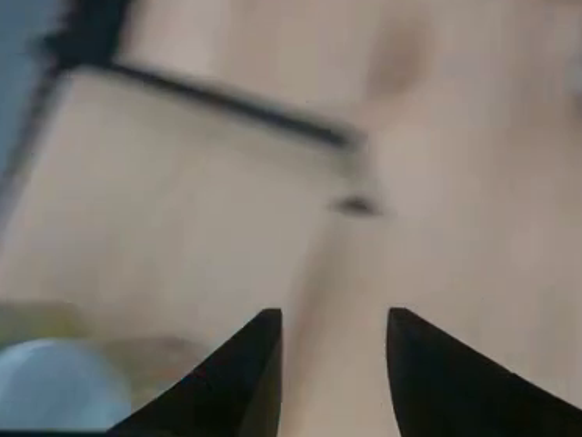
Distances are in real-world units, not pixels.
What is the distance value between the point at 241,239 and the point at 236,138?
5.9cm

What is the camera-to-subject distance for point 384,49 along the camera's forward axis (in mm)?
443

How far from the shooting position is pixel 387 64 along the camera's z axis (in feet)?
1.441

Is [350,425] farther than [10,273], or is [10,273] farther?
[350,425]

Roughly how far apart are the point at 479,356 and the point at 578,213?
13.88 inches

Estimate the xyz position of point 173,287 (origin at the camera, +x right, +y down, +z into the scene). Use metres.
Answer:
(-0.065, 0.039, 0.280)

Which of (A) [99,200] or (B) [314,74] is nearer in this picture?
(A) [99,200]

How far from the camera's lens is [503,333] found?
372mm

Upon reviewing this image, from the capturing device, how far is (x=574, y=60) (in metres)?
0.404

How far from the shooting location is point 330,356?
1.300 ft

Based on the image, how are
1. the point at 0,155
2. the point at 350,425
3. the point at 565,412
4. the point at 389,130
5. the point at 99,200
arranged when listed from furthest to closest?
the point at 0,155 → the point at 389,130 → the point at 350,425 → the point at 99,200 → the point at 565,412

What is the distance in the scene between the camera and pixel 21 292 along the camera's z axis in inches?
11.90

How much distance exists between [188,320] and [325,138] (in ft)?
0.410

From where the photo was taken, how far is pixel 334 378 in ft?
1.285

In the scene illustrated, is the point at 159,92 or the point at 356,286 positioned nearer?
the point at 159,92

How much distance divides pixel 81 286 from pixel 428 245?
254mm

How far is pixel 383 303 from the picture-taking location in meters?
0.397

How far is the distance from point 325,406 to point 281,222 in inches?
7.37

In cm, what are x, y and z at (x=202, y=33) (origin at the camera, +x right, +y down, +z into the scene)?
(-8.5, -17.6, 48.7)

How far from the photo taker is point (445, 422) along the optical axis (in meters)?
0.074

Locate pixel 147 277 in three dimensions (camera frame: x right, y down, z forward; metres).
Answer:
(-0.082, 0.033, 0.285)

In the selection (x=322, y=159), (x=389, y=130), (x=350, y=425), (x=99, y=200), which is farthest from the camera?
(x=389, y=130)

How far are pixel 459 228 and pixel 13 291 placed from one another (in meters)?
0.317
